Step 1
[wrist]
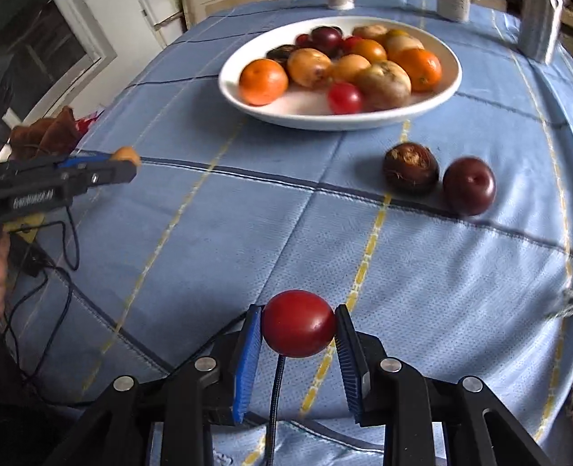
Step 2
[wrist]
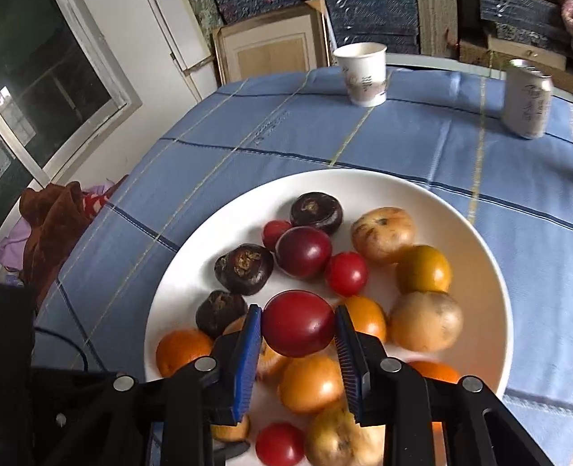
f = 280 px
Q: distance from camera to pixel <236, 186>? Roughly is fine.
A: around 32 cm
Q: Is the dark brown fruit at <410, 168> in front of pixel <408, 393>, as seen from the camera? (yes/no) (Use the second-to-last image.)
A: no
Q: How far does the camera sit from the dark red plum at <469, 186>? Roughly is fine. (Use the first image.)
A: around 14 cm
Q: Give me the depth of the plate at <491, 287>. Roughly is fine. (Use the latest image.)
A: around 13 cm
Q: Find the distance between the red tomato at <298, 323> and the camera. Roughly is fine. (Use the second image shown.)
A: around 11 cm
